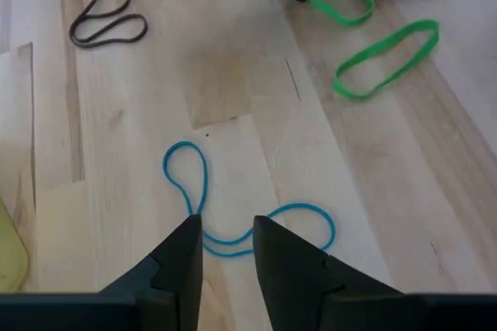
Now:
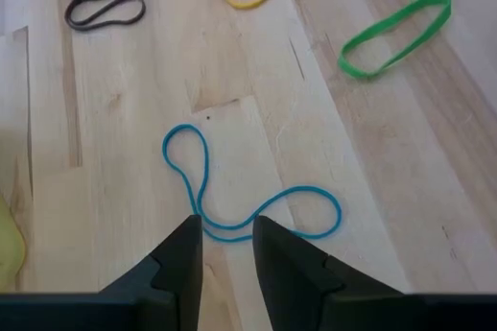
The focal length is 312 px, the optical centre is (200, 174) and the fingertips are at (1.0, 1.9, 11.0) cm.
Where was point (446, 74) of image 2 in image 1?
[434, 96]
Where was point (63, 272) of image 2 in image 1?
[65, 285]
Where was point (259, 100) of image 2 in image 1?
[256, 118]
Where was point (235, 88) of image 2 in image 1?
[233, 107]
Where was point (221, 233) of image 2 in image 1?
[220, 249]
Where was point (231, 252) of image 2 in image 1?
[229, 267]
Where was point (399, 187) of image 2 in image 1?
[390, 205]
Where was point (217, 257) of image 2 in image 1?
[215, 272]
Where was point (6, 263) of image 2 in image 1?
[8, 276]
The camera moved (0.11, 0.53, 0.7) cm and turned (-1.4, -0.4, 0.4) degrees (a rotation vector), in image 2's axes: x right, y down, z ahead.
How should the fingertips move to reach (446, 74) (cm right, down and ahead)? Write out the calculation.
Match in image 1: (434, 96)
Lens distortion: small
Without the rotation = (434, 96) rotated by (1.4, 0.4, -0.4) degrees = (438, 86)
Disparity in y = 86 - 74 = 12 px
Pixels from centre = 86 - 174 = -88 px
Depth = (focal length * move down - pixels from centre * move ahead) / disparity = (312 * 0.53 - (-88) * 0.7) / 12 = (165.36 - (-61.6)) / 12 = 226.96 / 12 = 18.9 cm
Right of the camera ≈ 15.1 cm
Down from the camera ≈ -6.2 cm
Offset = (right, down, depth) - fingertips = (15.1, -6.2, 18.9) - (1.0, 1.9, 11.0) = (14.1, -8.1, 7.9) cm
Between the fingers? no
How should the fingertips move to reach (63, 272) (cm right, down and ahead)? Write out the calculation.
Match in image 1: (65, 285)
Lens distortion: small
Without the rotation = (65, 285) rotated by (1.4, 0.4, -0.4) degrees = (69, 277)
Disparity in x = 69 - 63 = 6 px, too small to triangulate
Depth ≈ 20.7 cm
Right of the camera = (x - centre x) * depth / focal length = (63 - 200) * 20.7 / 312 = -9.1 cm
Down from the camera = (y - centre y) * depth / focal length = (272 - 174) * 20.7 / 312 = 6.5 cm
Offset = (right, down, depth) - fingertips = (-9.1, 6.5, 20.7) - (1.0, 1.9, 11.0) = (-10.1, 4.6, 9.7) cm
Between the fingers? no
